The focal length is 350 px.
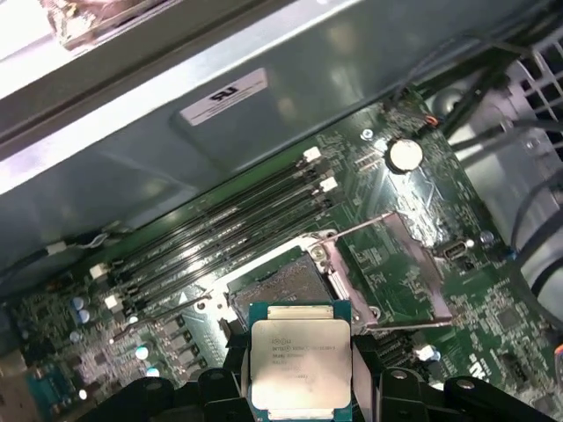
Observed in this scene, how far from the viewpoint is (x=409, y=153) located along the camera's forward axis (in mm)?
221

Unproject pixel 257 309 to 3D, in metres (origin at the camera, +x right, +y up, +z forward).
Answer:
(-0.010, -0.040, 0.148)

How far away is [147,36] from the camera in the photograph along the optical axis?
0.252 feet

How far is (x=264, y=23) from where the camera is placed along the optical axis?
0.08 meters

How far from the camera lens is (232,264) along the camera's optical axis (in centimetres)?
22.5

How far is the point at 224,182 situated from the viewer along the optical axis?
0.752 ft

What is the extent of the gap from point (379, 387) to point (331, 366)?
0.04 m

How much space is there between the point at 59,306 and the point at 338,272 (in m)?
0.18

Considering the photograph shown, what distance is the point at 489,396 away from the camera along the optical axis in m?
0.09

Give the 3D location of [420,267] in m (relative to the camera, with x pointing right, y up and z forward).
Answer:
(0.090, -0.034, 0.223)

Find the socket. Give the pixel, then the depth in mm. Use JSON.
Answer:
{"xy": [281, 287], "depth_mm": 222}

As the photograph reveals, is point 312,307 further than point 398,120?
No

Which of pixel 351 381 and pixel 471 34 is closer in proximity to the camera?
pixel 351 381

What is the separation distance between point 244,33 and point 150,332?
0.20 meters

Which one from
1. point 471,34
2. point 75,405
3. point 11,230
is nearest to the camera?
point 11,230

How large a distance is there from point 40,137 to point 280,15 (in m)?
0.06

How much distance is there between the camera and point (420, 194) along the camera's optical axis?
226mm

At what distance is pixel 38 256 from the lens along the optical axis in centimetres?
17.7
